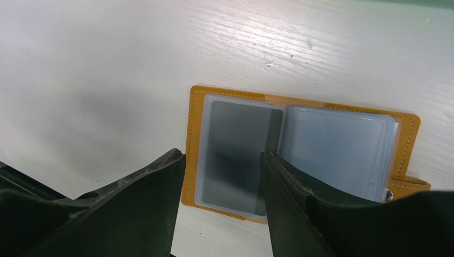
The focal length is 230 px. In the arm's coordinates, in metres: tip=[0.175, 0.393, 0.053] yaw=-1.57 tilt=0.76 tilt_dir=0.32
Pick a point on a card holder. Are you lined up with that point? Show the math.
Card holder: at (241, 122)
Spot straight below the gripper: (235, 143)
Error right in the image ~ 0.005 m
Error up in the image ~ 0.017 m
Image right, in the arm's axes = (cos(yaw), sin(yaw)) = (cos(-1.57), sin(-1.57)) = (0.001, -1.000)
Image up, in the arm's axes = (-sin(yaw), cos(yaw)) = (1.000, 0.001)
Move = error right * image right + error up * image up = 0.005 * (0.001, -1.000) + 0.017 * (1.000, 0.001) = (0.017, -0.005) m
New position = tip + move = (0.175, 0.393) + (0.017, -0.005) = (0.192, 0.388) m
Length of the move = sqrt(0.017**2 + (-0.005)**2) = 0.018 m
Lined up (within 0.02 m)? 0.018 < 0.02, so yes
